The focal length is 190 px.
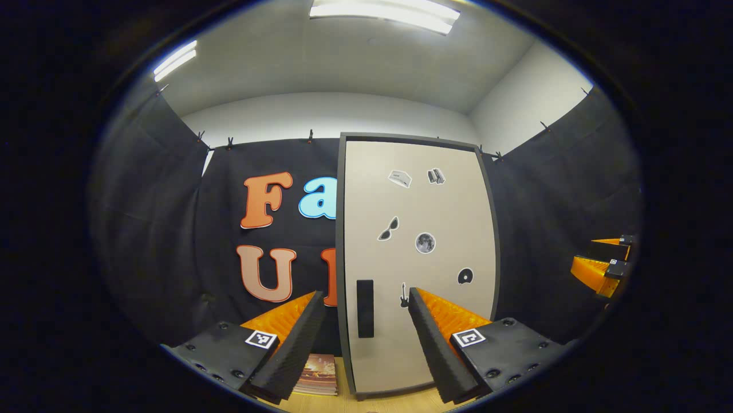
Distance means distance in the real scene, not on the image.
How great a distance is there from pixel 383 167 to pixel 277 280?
0.703 meters

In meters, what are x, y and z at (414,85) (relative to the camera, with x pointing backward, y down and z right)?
(-1.604, -1.605, 0.569)

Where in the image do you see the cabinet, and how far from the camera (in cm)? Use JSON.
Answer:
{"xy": [418, 252], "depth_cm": 34.3}

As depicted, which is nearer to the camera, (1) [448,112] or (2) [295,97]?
(2) [295,97]

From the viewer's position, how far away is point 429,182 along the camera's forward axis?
1.273 ft

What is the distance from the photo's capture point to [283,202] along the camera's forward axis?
2.775ft

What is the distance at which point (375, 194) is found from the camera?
0.383m

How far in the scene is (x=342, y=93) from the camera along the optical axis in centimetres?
174.4

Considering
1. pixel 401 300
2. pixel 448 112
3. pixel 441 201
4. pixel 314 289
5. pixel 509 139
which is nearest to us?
pixel 401 300

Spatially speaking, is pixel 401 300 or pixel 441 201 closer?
pixel 401 300

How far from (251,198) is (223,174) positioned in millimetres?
314

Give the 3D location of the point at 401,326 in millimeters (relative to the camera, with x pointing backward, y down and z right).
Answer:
(-300, 277, 75)

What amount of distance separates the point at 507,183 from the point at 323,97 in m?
2.012

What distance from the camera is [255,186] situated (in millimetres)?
856

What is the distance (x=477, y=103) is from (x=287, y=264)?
2696mm

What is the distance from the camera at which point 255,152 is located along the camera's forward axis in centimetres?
95.1

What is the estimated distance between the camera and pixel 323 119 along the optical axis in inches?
61.84

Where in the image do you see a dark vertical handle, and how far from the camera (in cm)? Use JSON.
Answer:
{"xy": [365, 308], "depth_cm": 31.3}

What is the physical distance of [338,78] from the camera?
1549 millimetres
